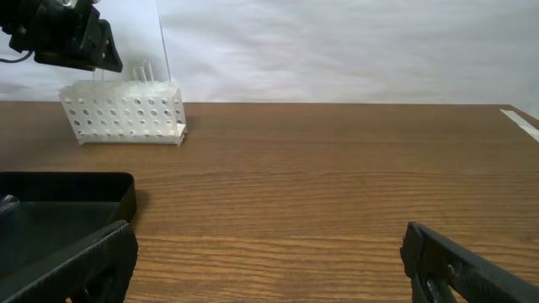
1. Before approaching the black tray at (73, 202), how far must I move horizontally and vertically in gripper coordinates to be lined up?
Left: 0.251 m and down: 0.145 m
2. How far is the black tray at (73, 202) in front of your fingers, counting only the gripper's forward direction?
0.199 m
